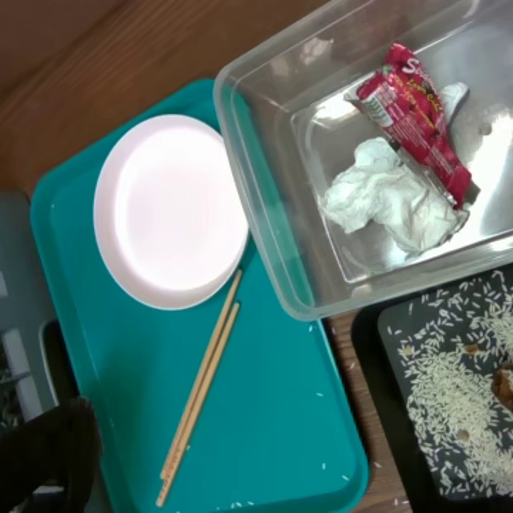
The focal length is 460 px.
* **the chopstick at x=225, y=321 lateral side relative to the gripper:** left
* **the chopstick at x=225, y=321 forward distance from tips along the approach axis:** 30.5 cm
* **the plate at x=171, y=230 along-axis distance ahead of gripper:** 36.0 cm
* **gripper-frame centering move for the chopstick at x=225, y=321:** left 9.0 cm, then down 17.2 cm
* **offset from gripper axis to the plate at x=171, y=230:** left 14.9 cm, then down 9.9 cm
